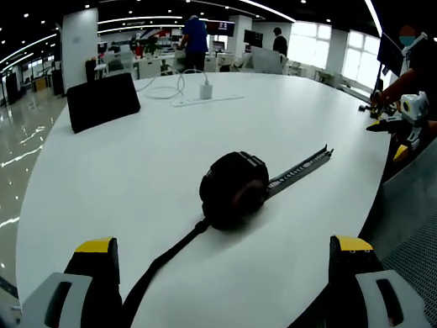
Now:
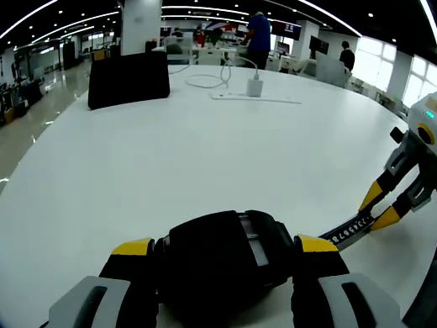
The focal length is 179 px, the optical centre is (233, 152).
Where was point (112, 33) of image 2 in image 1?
[50, 57]
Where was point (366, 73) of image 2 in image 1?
[303, 55]
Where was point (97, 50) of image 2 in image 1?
[38, 77]
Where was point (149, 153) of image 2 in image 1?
[151, 154]
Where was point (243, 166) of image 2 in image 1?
[220, 148]
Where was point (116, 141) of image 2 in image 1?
[118, 152]
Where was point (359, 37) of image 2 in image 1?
[292, 22]
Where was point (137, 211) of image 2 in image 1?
[164, 190]
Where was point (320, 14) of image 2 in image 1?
[253, 7]
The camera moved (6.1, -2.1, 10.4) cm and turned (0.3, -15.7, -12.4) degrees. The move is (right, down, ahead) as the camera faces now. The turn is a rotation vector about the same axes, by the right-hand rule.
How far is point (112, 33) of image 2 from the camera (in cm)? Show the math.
Match in image 1: (50, 57)
Lens distortion: too large to triangulate
Depth by eye: about 351.5 cm
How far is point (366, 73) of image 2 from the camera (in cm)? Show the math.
Match in image 1: (303, 55)
Lens distortion: too large to triangulate
Depth by eye: about 407.6 cm
